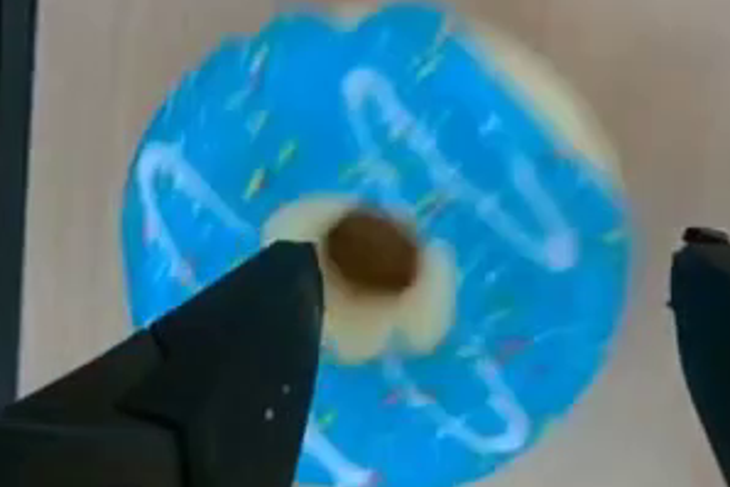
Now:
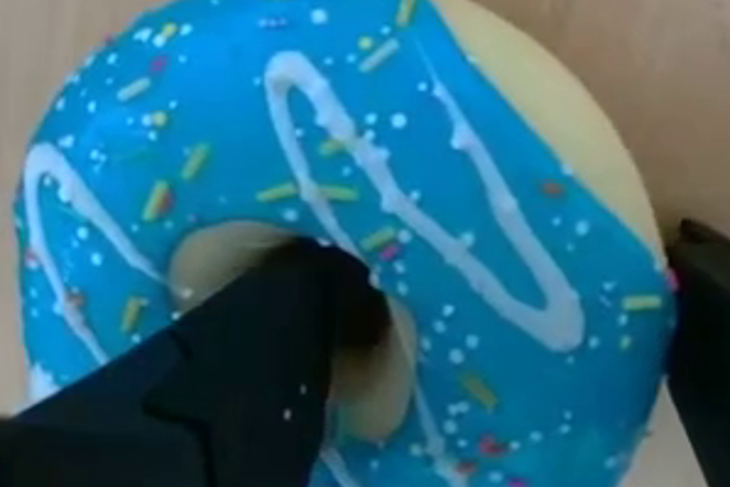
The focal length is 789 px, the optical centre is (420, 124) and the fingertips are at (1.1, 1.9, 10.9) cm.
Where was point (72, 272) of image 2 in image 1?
[185, 242]
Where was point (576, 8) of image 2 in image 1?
[549, 27]
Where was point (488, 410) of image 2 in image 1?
[513, 317]
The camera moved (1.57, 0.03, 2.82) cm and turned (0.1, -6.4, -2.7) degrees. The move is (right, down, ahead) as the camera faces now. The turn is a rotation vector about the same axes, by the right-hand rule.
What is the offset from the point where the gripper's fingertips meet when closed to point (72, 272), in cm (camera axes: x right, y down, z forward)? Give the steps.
In image 1: (185, 242)
Lens distortion: small
With the camera's turn undone = (185, 242) rotated by (-0.1, 6.4, 2.7) degrees = (273, 231)
Disparity in x = 273 - 72 = 201 px
Pixels from centre = 273 - 420 = -147 px
Depth = (focal length × move right - pixels from centre × move ahead) / disparity = (789 × 1.57 - (-147) × 2.82) / 201 = (1238.73 - (-414.54)) / 201 = 1653.27 / 201 = 8.2 cm
Right of the camera = (x - centre x) × depth / focal length = (72 - 420) × 8.2 / 789 = -3.6 cm
Down from the camera = (y - centre y) × depth / focal length = (272 - 124) × 8.2 / 789 = 1.5 cm
From the fingertips = (right, down, depth) - fingertips = (-3.6, 1.5, 8.2) - (1.1, 1.9, 10.9) = (-4.7, -0.4, -2.7) cm
If I closed now, would that point be between the fingertips? maybe
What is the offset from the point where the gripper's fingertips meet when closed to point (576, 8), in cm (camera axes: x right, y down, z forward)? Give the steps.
In image 1: (549, 27)
Lens distortion: small
With the camera's turn undone = (549, 27) rotated by (-0.1, 6.4, 2.7) degrees = (646, 34)
Disparity in x = 646 - 576 = 70 px
Pixels from centre = 646 - 420 = 226 px
Depth = (focal length × move right - pixels from centre × move ahead) / disparity = (789 × 1.57 - 226 × 2.82) / 70 = (1238.73 - 637.32) / 70 = 601.41 / 70 = 8.6 cm
Right of the camera = (x - centre x) × depth / focal length = (576 - 420) × 8.6 / 789 = 1.7 cm
Down from the camera = (y - centre y) × depth / focal length = (8 - 124) × 8.6 / 789 = -1.3 cm
From the fingertips = (right, down, depth) - fingertips = (1.7, -1.3, 8.6) - (1.1, 1.9, 10.9) = (0.6, -3.2, -2.3) cm
If I closed now, would that point be between the fingertips? no
